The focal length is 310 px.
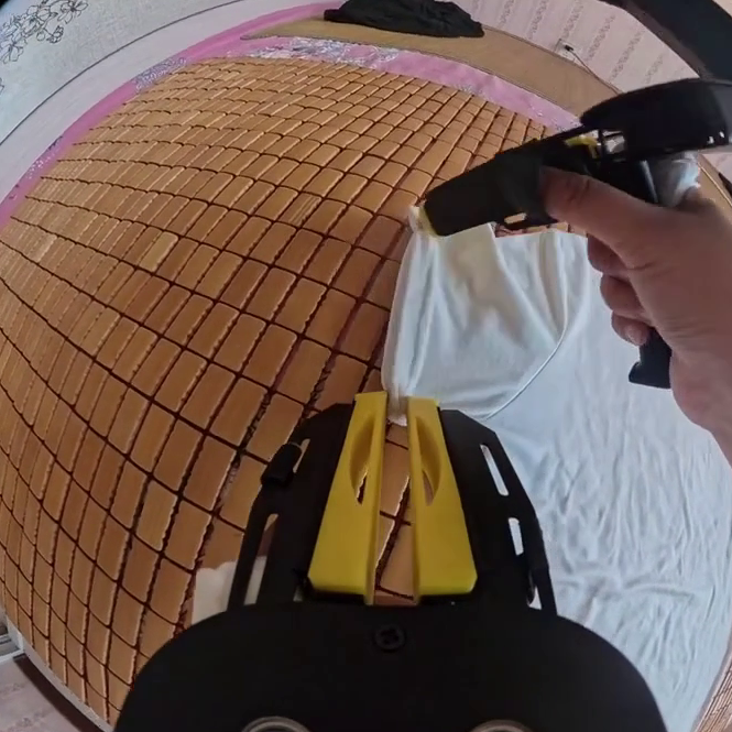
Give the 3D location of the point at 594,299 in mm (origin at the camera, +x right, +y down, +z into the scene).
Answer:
(204, -65, 229)

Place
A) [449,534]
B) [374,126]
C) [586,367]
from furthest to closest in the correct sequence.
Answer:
[374,126], [586,367], [449,534]

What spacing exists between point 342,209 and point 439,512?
0.824ft

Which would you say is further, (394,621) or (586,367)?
(586,367)

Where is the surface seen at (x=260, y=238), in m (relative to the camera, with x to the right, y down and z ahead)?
(-0.088, -0.105, 0.240)

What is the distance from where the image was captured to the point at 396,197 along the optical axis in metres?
0.258

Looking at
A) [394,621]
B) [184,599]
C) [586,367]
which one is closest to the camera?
[394,621]

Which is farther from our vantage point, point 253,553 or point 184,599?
point 184,599

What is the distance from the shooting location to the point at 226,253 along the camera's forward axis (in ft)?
0.765

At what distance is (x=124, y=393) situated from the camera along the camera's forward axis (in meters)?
0.191

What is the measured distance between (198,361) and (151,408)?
48 millimetres

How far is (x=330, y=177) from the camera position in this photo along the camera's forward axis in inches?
10.49

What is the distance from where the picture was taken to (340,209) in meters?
0.250

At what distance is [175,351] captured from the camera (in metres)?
0.203

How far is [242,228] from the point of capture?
243 mm

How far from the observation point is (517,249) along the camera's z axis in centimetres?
23.5

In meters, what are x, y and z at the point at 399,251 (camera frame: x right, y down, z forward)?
(0.024, -0.090, 0.236)

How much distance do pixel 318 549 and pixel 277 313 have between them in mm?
177

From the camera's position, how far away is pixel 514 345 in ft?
0.668

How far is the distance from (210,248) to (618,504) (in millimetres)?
377

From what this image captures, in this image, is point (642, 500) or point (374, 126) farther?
point (374, 126)

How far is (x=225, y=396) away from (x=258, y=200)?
0.180 m

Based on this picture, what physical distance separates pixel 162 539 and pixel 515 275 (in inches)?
12.50
